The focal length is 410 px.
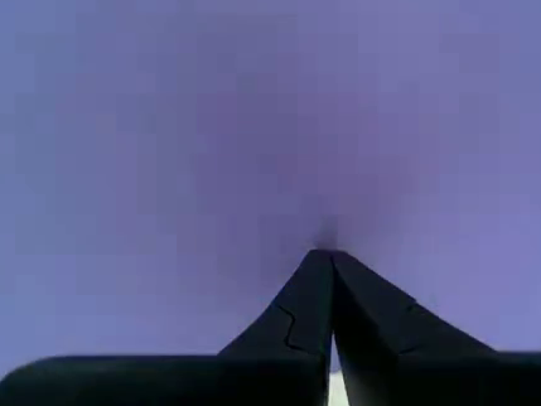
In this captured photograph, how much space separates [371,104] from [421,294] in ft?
0.195

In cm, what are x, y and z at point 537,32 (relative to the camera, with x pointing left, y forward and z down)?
(-6.8, 9.9, -4.4)

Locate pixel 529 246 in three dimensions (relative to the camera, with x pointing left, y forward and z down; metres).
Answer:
(-0.080, 0.121, 0.013)

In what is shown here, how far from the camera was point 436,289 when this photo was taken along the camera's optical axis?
0.395 feet

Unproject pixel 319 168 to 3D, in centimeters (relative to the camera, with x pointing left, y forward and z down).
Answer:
(-1.3, 10.3, -0.9)

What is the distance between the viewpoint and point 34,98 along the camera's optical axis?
89 millimetres

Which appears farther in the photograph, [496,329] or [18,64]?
[496,329]

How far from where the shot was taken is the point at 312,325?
0.065 metres

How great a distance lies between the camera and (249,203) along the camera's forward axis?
103mm

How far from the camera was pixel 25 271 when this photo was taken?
10.2 centimetres

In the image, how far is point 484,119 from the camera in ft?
0.343

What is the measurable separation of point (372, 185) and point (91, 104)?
6.9 cm

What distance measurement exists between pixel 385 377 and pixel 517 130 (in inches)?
3.25

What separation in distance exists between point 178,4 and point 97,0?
1.6cm

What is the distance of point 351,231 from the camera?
0.361 ft

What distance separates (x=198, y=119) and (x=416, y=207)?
0.062m

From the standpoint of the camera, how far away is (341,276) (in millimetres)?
86

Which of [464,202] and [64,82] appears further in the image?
[464,202]

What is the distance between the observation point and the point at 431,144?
0.343 ft

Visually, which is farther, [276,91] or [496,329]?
[496,329]
